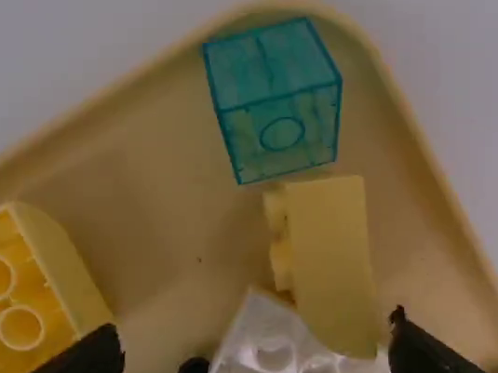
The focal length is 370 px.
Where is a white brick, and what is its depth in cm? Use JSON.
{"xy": [275, 356], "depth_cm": 11.4}
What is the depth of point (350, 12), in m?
0.117
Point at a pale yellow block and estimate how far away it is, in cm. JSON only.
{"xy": [332, 253], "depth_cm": 9.1}
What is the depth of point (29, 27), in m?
0.117
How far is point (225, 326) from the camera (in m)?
0.125
